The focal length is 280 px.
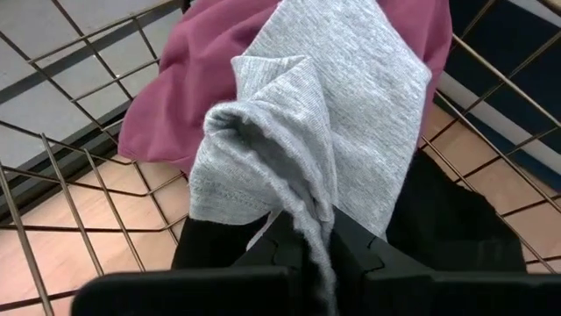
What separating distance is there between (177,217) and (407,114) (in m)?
0.15

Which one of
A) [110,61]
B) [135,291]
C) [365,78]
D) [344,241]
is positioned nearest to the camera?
[135,291]

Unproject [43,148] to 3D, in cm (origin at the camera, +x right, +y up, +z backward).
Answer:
(-17.2, 0.9, -20.1)

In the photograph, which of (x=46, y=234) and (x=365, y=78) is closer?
(x=365, y=78)

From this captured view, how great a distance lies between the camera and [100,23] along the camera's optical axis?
0.26 meters

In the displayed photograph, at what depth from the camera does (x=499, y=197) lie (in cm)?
20.0

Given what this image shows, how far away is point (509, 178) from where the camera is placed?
205mm

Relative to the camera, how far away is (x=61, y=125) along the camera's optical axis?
0.21 metres

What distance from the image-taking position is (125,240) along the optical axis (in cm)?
18.6

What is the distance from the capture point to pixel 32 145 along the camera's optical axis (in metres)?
0.20

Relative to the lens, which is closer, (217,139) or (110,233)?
(217,139)

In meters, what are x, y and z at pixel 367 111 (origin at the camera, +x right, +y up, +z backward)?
(0.032, 0.018, -0.106)

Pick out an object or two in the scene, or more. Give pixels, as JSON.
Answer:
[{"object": "black cloth", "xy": [447, 219]}, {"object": "maroon cloth", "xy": [183, 79]}, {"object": "grey cloth", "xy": [324, 123]}]

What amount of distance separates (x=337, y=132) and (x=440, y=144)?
0.15 meters

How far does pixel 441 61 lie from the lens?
12.1cm

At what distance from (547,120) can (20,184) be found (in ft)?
1.10

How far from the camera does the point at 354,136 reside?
0.11 metres
